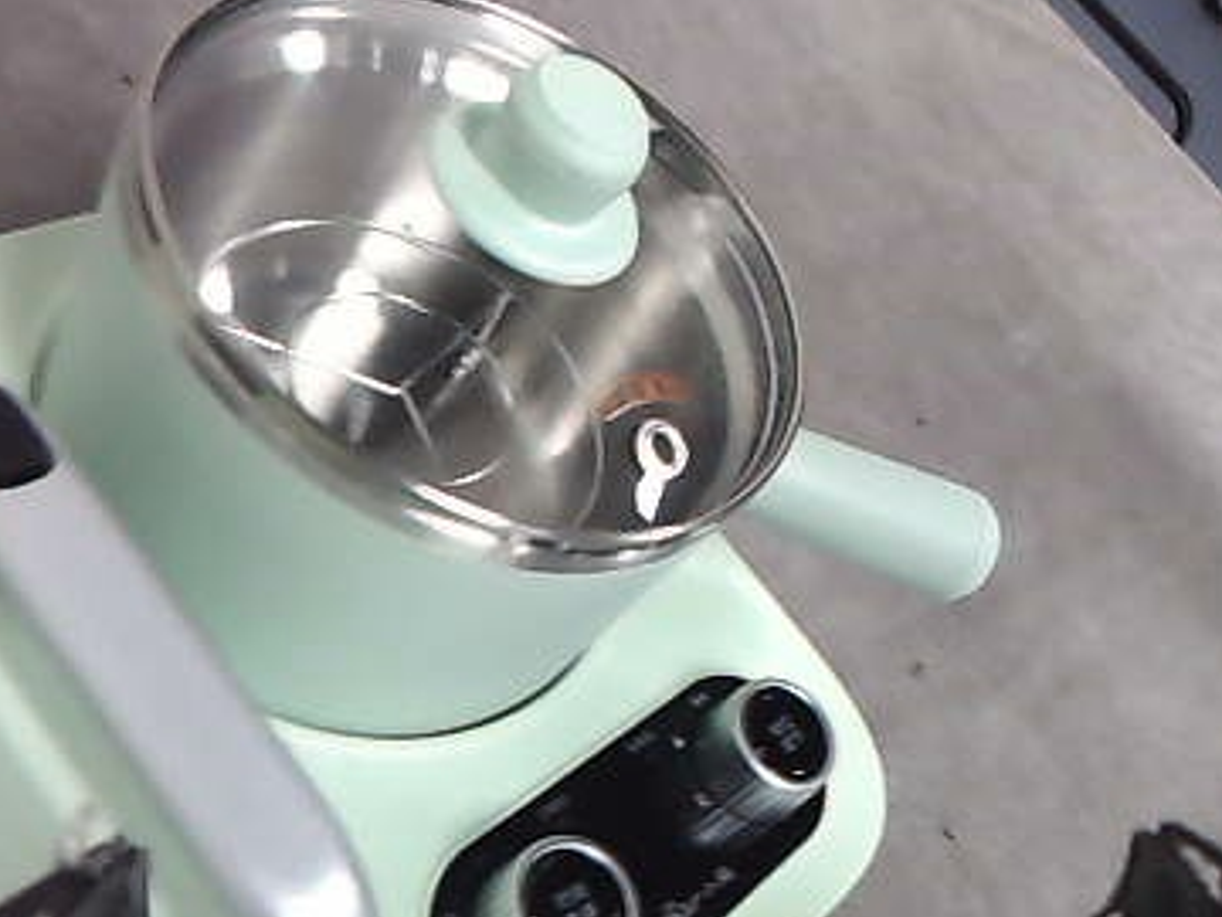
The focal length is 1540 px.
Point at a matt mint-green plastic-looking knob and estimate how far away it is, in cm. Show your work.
Location: (538, 171)
Edges: (469, 233), (650, 125)
Apparent size = √((650 − 469)² + (233 − 125)²) = 211 px
Physical size ≈ 4.3 cm
Depth = focal length × physical size ÷ apparent size = 1540 × 4.3 ÷ 211 = 31.4 cm
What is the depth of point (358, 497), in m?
0.287
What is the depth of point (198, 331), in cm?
28.4
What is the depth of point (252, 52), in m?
0.339
